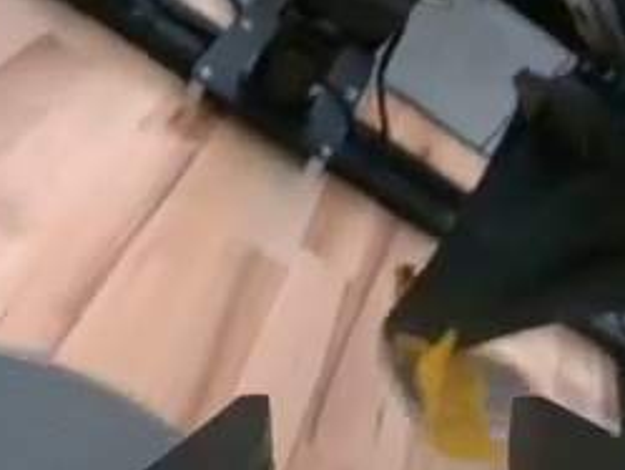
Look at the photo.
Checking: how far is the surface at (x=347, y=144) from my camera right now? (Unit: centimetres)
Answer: Approximately 66.3 centimetres.
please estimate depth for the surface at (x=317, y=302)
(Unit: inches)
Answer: Roughly 21.3 inches from the viewpoint.
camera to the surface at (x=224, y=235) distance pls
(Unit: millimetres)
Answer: Roughly 542 millimetres from the viewpoint.
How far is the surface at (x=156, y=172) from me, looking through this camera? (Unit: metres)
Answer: It's 0.548 metres away.
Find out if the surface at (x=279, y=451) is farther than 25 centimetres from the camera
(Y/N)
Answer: Y
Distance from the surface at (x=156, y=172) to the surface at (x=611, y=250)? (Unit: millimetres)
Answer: My estimate is 389 millimetres.
